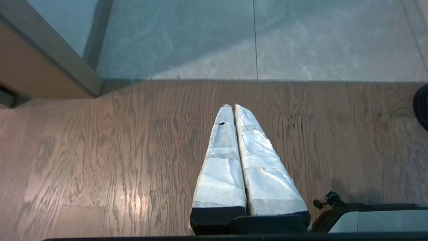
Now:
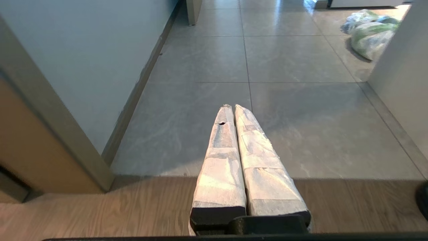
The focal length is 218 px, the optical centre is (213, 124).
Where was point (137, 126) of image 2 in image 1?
[119, 23]
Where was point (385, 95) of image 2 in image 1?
out of view
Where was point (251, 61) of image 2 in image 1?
out of view
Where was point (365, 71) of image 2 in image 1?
out of view
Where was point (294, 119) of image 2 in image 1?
[302, 14]
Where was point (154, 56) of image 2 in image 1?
out of view
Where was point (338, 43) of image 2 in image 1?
out of view
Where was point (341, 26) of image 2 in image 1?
out of view
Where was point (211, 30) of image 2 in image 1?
out of view
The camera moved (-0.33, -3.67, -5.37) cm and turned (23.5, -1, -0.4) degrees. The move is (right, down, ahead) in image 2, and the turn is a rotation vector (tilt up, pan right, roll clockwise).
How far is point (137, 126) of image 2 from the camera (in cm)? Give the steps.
Match in image 1: (119, 23)
Lens distortion: small
Without the rotation = (119, 23) rotated by (-23.5, 1, 0.4) degrees = (132, 119)
Shift in y = 119 - 126 = -7 px, too small to triangulate
Depth by eye ~ 104.9 cm
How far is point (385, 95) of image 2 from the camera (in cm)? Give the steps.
Match in image 1: out of view, so can't triangulate
Depth by eye ~ 108.8 cm
